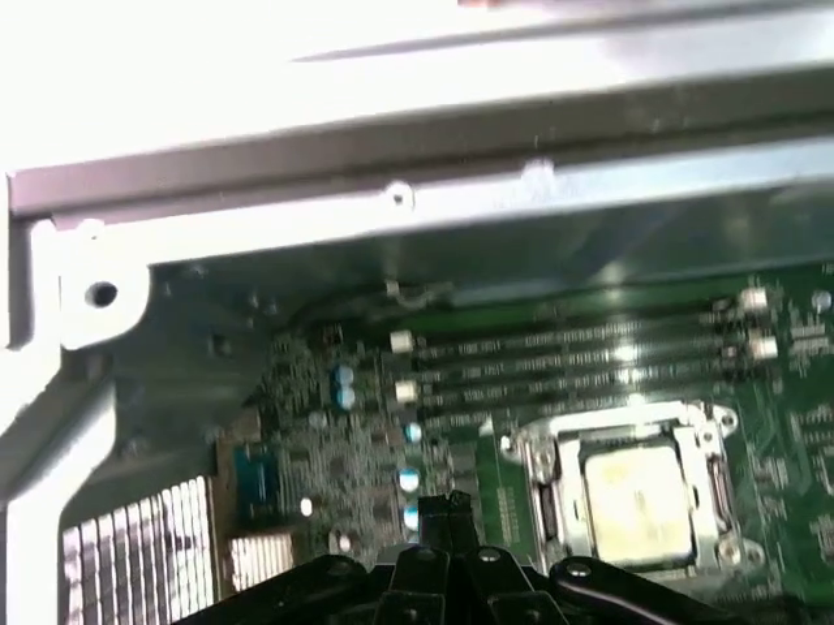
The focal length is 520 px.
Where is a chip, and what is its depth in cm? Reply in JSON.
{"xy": [635, 487], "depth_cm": 21.1}
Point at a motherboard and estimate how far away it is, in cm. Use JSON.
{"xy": [641, 429], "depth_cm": 21.8}
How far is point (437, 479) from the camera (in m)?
0.220
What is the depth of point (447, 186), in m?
0.084
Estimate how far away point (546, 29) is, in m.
0.270
